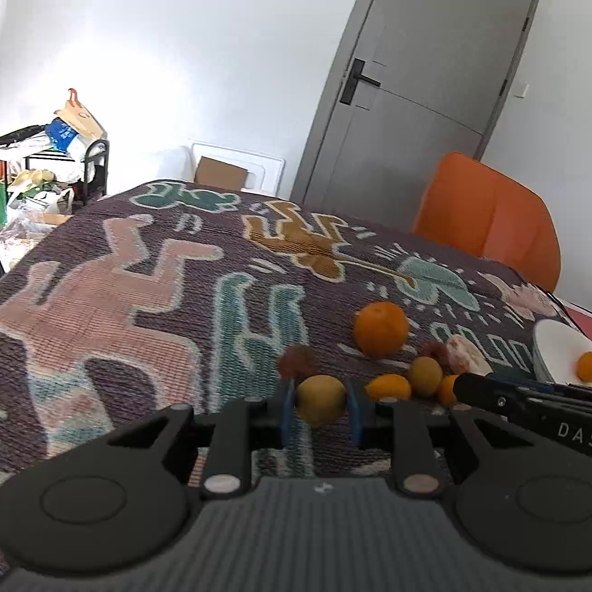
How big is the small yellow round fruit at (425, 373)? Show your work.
Physical size ≈ 2.9 cm
Endpoints: (415, 395), (433, 358)
Size in the image = √((433 − 415)² + (395 − 358)²) = 41 px
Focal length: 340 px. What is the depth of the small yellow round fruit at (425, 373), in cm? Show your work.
Distance from the camera = focal length × physical size / size in the image = 340 × 2.9 / 41 = 24.0 cm
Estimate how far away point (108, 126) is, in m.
1.281
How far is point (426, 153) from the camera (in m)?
1.541
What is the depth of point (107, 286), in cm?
21.1
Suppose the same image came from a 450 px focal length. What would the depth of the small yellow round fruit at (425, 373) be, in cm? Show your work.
Distance from the camera = focal length × physical size / size in the image = 450 × 2.9 / 41 = 31.8 cm
